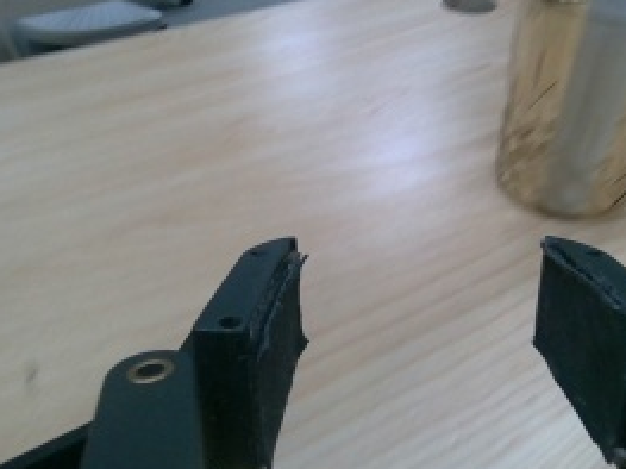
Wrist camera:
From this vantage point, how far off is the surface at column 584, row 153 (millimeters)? It's roughly 220 millimeters from the lens.
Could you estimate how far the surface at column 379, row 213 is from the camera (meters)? The surface at column 379, row 213 sits about 0.26 meters away.
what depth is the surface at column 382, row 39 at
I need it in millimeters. About 412 millimeters from the camera.
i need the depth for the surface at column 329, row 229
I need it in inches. I'd say 10 inches.
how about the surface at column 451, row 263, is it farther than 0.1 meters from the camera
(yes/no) yes
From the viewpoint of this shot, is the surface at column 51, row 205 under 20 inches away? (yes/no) yes
